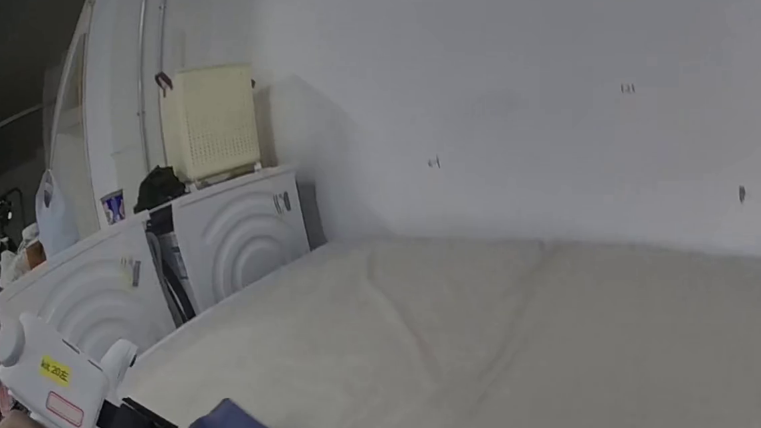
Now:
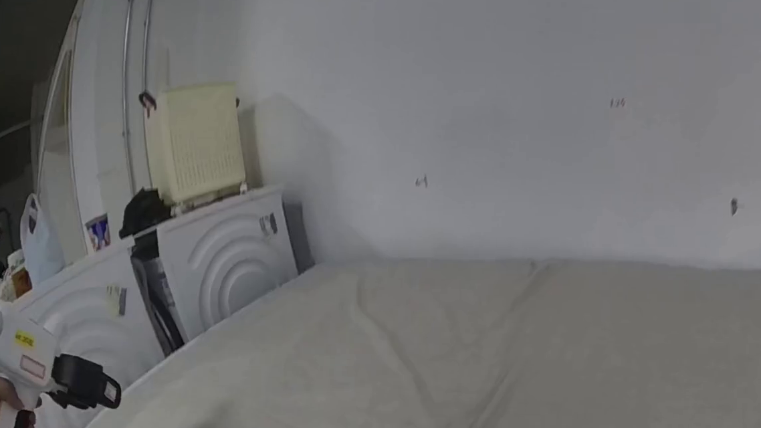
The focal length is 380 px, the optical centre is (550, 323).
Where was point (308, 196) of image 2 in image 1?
[322, 175]
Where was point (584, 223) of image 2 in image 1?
[593, 206]
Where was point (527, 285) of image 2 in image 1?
[535, 264]
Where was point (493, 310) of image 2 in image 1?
[500, 286]
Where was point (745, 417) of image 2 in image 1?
[743, 394]
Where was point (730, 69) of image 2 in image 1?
[741, 59]
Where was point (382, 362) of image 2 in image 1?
[390, 332]
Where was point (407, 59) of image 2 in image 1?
[422, 42]
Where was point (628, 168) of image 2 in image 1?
[638, 153]
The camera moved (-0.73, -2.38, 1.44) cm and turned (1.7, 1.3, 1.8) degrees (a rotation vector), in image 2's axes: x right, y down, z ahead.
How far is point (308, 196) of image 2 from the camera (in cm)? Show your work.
In image 1: (322, 175)
Lens distortion: too large to triangulate
Estimated depth: about 130.3 cm
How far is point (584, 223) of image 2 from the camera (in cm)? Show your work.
In image 1: (593, 206)
Lens distortion: small
Without the rotation = (593, 206) rotated by (-1.7, -1.3, -1.8) degrees = (580, 217)
Shift in y = 217 - 223 = -6 px, too small to triangulate
Estimated depth: about 111.0 cm
